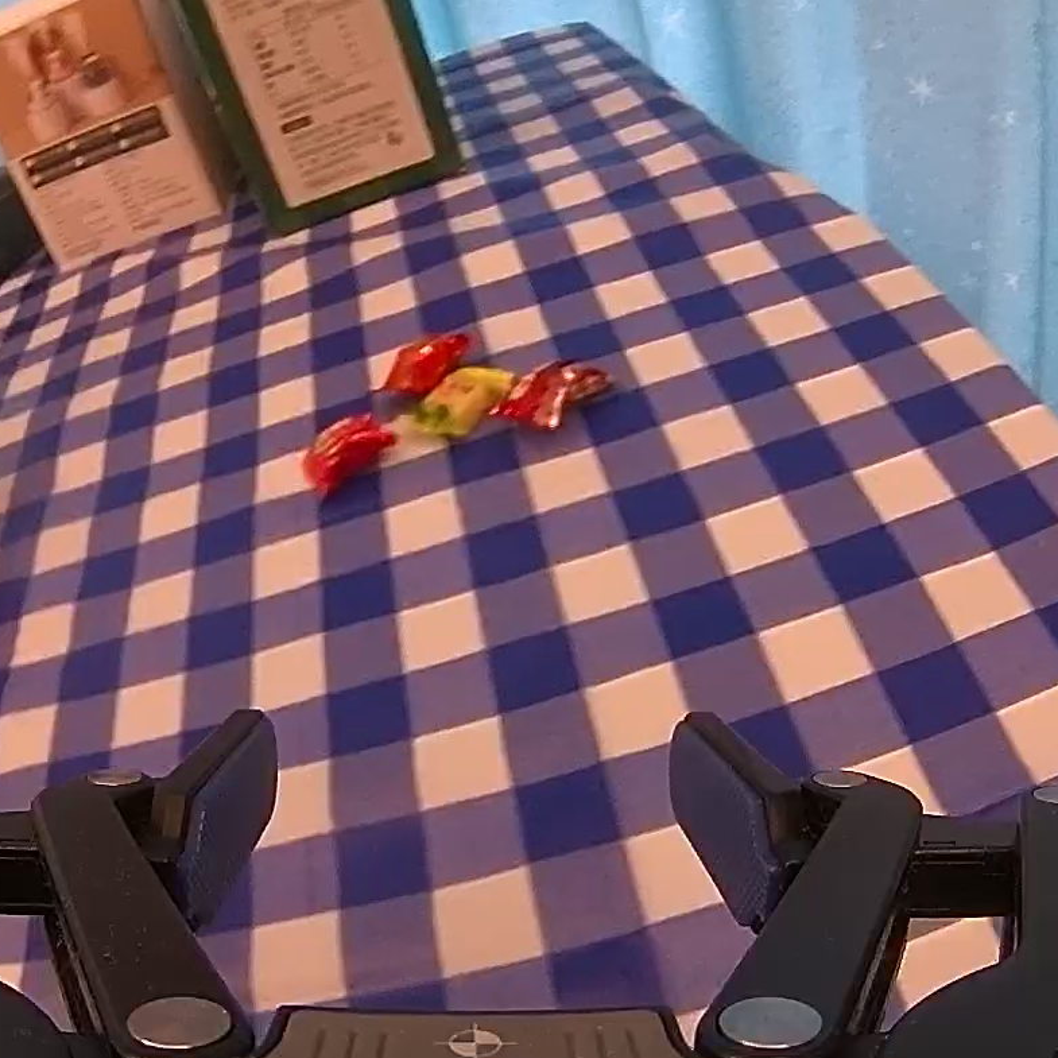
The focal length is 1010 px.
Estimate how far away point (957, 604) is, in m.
0.285
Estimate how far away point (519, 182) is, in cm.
55.8
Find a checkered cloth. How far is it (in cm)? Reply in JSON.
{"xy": [816, 522], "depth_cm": 32.8}
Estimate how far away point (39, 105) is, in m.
0.594
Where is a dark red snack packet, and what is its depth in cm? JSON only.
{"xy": [434, 357], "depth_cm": 43.2}
